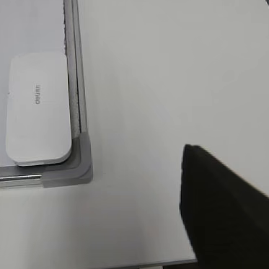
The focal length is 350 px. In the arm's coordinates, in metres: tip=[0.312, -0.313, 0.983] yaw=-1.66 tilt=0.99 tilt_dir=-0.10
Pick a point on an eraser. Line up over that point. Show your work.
Eraser: at (38, 108)
Going straight down, the gripper lands at: (83, 261)
Gap right in the image ≈ -0.043 m
Gap up in the image ≈ 0.133 m
Image right, in the arm's axes = (cos(yaw), sin(yaw)) = (cos(-1.66), sin(-1.66)) = (-0.089, -0.996)
Image up, in the arm's axes = (-sin(yaw), cos(yaw)) = (0.996, -0.089)
Move = gap right * image right + gap up * image up = -0.043 * (-0.089, -0.996) + 0.133 * (0.996, -0.089) = (0.136, 0.031) m
Goal = tip + move = (0.312, -0.313) + (0.136, 0.031) = (0.448, -0.282) m
Length of the move = sqrt(0.136^2 + 0.031^2) = 0.139 m
Lined up before the move (within 0.02 m)? 0.139 >= 0.02, so no
